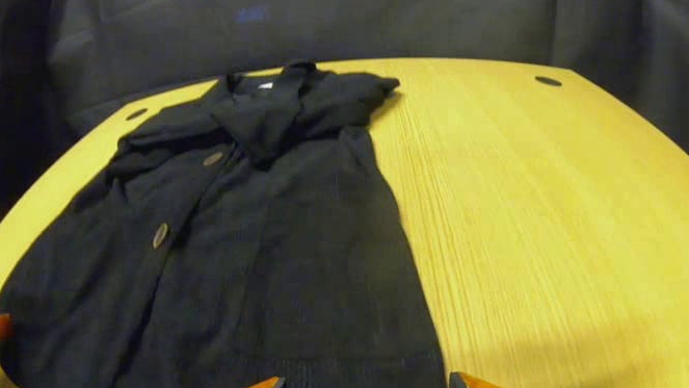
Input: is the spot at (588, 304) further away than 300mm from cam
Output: No.
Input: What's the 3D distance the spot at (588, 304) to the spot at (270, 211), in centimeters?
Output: approx 23.9cm
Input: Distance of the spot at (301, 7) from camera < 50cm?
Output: No.
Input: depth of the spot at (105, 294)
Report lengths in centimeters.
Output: The depth is 20.7cm.
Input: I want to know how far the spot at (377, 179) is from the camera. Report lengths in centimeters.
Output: Approximately 28.4cm.
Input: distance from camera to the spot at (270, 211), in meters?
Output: 0.265m from the camera.
